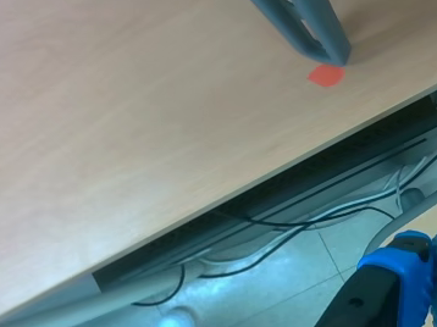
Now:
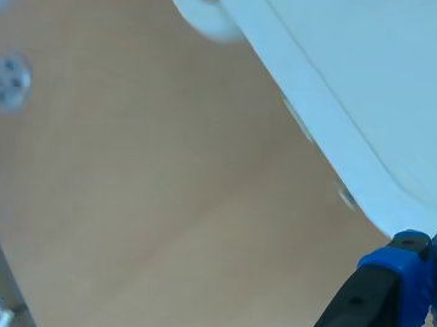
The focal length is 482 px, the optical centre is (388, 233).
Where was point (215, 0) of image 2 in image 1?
out of view
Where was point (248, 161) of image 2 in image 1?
out of view
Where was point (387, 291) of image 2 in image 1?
on the gripper
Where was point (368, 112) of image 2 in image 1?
out of view
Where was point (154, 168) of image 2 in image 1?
out of view
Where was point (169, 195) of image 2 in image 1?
out of view
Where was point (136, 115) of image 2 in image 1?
out of view
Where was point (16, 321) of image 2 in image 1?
out of view
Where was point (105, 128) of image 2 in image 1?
out of view
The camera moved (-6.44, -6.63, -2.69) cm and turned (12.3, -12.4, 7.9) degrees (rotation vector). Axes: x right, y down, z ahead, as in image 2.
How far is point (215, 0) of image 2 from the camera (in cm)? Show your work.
Match in image 1: out of view, so can't triangulate
Estimated depth ≈ 26.9 cm
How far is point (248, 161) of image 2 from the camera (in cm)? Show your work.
Match in image 1: out of view, so can't triangulate
Estimated depth ≈ 50.7 cm
